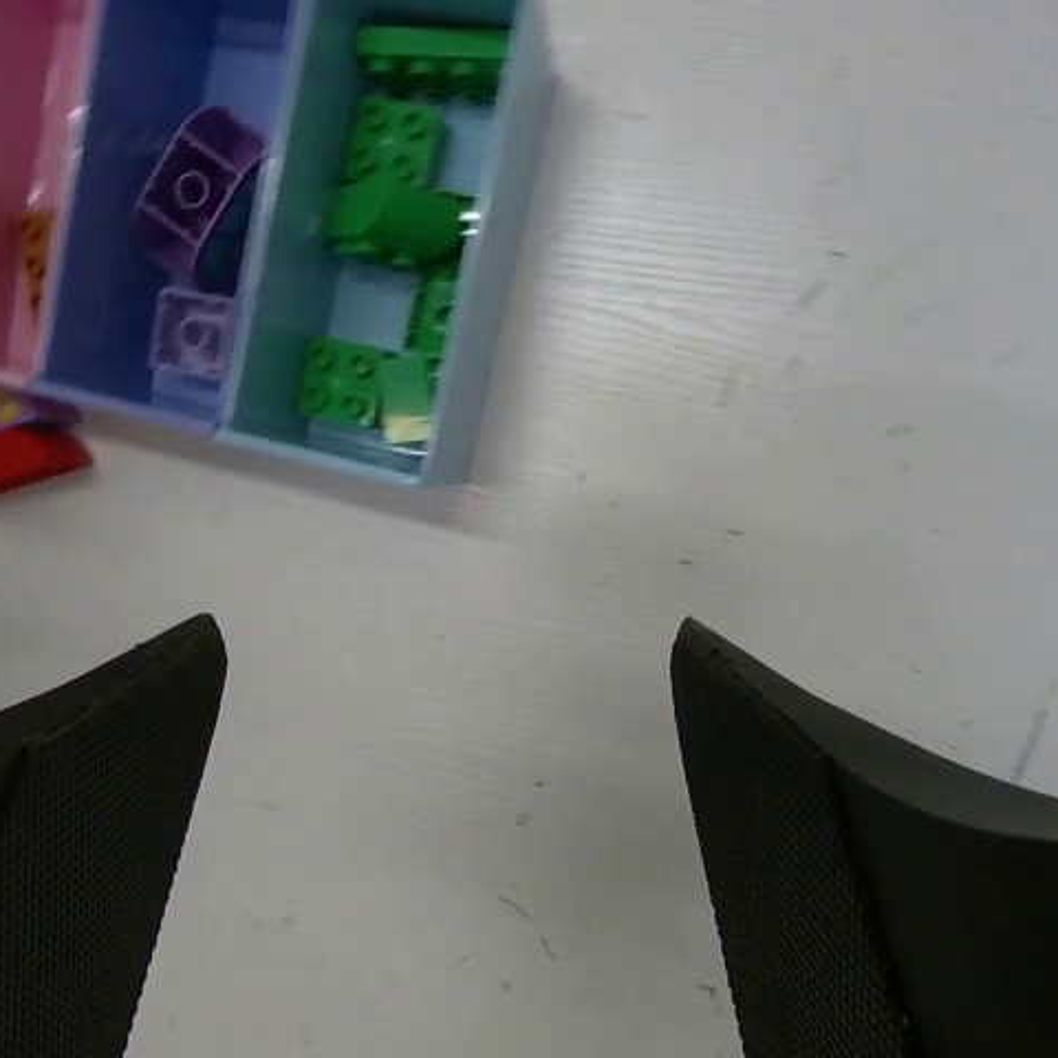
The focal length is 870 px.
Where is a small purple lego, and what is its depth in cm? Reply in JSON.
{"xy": [212, 155], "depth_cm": 31.9}
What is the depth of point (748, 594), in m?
0.34
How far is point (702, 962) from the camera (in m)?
0.35
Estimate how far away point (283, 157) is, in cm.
28.7
